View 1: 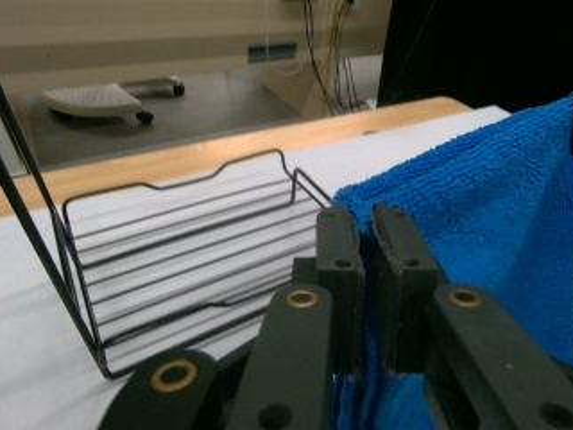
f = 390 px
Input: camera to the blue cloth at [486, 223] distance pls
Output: Around 135 mm.
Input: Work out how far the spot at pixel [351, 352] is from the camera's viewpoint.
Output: The spot at pixel [351, 352] sits about 81 mm away.
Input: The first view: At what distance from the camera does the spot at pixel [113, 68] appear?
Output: About 1305 mm from the camera.
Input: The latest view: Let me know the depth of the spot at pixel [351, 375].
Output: Depth: 85 mm.
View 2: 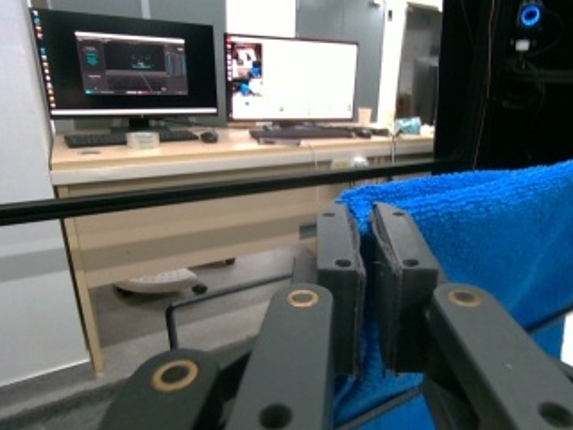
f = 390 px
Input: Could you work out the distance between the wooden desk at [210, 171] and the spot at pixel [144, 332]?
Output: About 748 mm apart.
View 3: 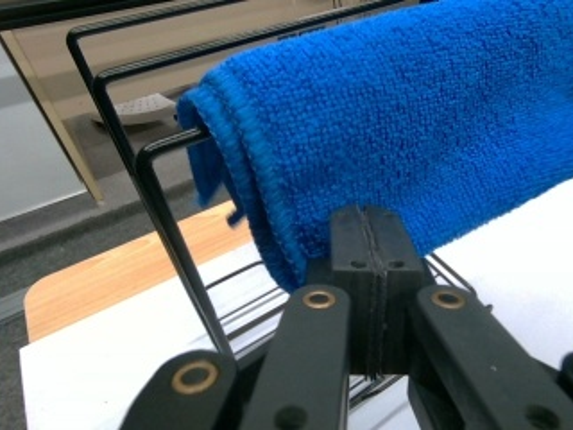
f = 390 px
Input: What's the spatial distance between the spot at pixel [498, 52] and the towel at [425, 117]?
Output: Estimated: 37 mm.
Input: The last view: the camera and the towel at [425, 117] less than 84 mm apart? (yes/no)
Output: no
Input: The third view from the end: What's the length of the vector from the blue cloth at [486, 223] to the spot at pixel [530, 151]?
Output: The distance is about 36 mm.
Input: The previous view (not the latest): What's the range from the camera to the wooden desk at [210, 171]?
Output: The wooden desk at [210, 171] sits about 1302 mm away.
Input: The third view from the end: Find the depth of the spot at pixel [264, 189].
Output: I'd say 423 mm.
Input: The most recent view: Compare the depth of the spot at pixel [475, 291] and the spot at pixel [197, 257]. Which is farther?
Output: The spot at pixel [197, 257] is the farther one.
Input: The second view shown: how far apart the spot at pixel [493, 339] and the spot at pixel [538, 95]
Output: It's about 1564 mm.
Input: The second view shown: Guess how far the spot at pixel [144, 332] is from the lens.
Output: Its depth is about 1596 mm.
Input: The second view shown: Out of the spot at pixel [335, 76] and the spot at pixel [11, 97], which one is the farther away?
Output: That's the spot at pixel [335, 76].
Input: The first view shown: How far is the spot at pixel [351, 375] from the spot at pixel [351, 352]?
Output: Somewhere around 8 mm.
